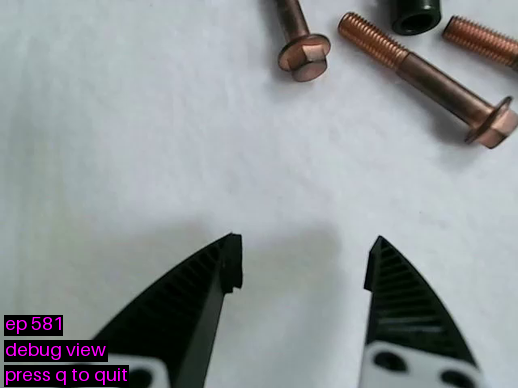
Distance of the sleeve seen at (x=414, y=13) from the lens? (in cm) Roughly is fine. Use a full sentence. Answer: The camera depth at the sleeve seen at (x=414, y=13) is 13 centimetres.
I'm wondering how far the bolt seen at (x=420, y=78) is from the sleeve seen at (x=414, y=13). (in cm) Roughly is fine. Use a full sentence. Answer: A straight line from the sleeve seen at (x=414, y=13) to the bolt seen at (x=420, y=78) would be 2 centimetres long.
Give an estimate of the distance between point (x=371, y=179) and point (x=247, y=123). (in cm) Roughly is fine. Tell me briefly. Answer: From point (x=371, y=179) to point (x=247, y=123) it is 5 centimetres.
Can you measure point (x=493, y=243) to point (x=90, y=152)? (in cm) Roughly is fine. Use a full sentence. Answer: In the real scene, point (x=493, y=243) and point (x=90, y=152) are separated by 16 centimetres, point to point.
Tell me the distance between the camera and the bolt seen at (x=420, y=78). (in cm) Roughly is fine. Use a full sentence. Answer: The range from the camera to the bolt seen at (x=420, y=78) is 14 centimetres.
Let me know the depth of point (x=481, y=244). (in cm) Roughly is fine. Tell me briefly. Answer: Point (x=481, y=244) is at a depth of 13 centimetres.
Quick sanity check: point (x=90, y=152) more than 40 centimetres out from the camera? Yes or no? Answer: no
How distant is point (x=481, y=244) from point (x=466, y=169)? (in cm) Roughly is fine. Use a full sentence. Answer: The real-world distance between point (x=466, y=169) and point (x=481, y=244) is approximately 3 centimetres.
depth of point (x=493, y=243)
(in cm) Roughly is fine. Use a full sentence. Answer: Seen from the camera, point (x=493, y=243) lies at a depth of 13 centimetres.
